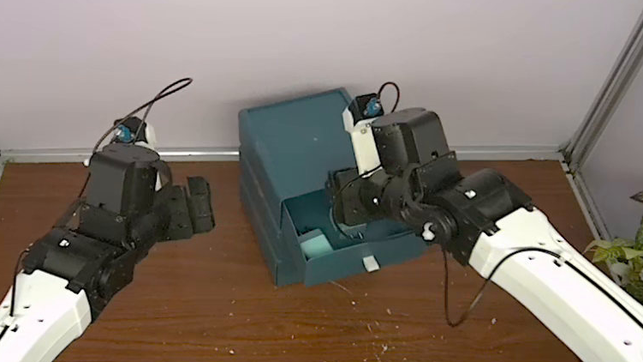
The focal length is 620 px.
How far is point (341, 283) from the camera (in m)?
1.05
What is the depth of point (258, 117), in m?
0.98
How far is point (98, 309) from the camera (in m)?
0.57
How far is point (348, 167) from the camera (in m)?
0.72
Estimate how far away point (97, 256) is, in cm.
55.8
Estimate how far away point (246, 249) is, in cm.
110.6
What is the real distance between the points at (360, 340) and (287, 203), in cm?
26.6
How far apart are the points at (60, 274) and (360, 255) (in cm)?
44.0
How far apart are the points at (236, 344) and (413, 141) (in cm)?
50.6
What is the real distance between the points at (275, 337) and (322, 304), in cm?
9.9
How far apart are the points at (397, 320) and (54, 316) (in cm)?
64.2
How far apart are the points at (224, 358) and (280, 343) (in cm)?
9.0
